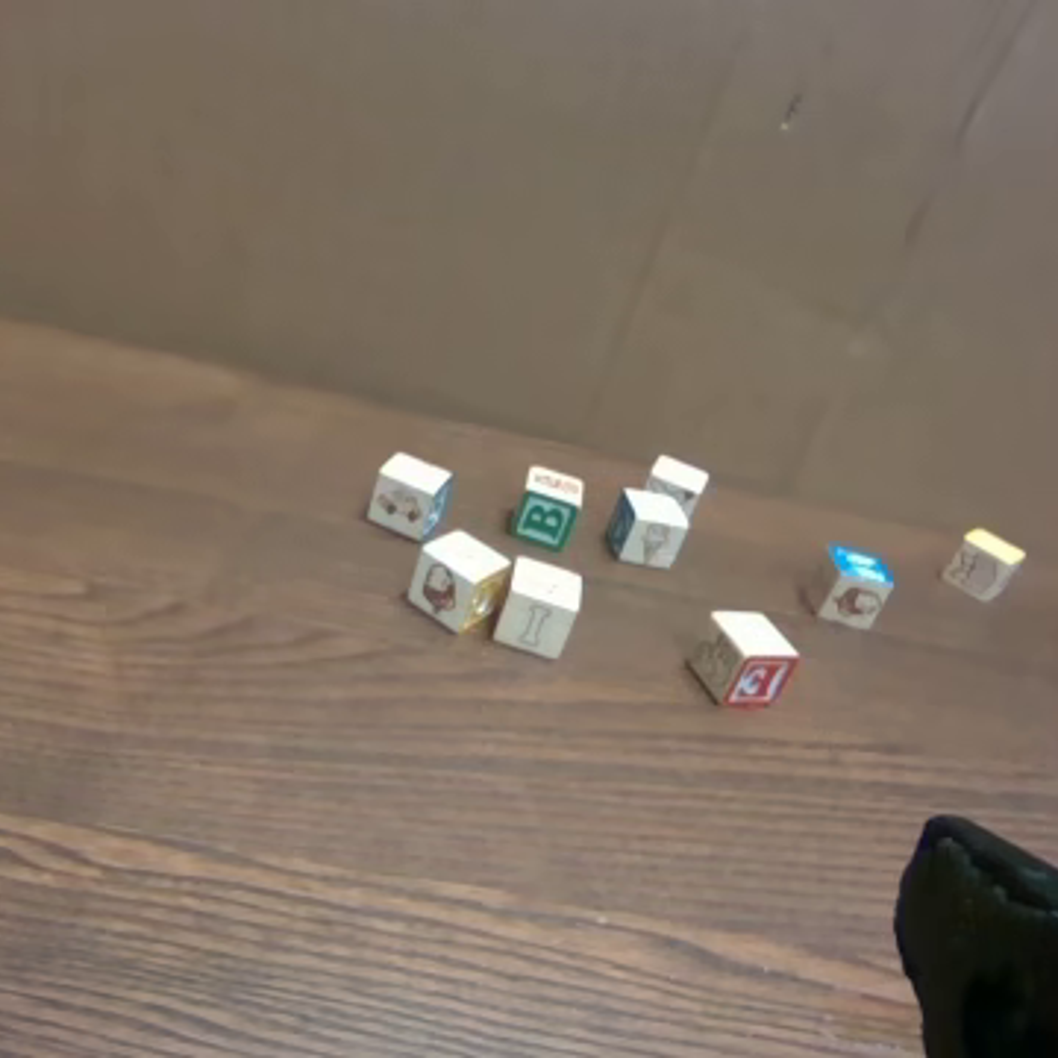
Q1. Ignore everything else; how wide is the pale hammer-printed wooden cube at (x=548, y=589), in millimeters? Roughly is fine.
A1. 30

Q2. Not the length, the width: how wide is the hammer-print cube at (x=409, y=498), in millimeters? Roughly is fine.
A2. 36

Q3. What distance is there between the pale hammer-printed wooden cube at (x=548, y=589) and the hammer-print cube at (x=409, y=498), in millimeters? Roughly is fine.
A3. 90

